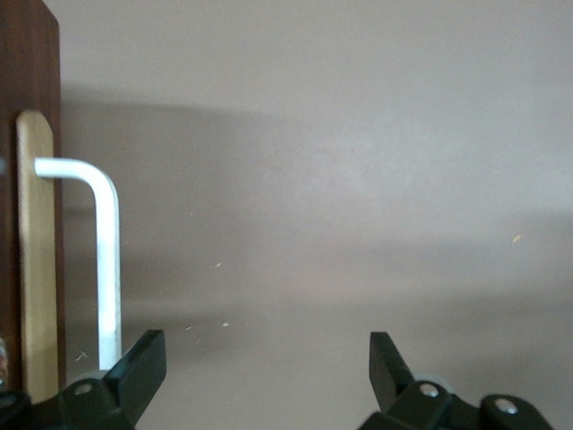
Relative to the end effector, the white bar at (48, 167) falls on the left.
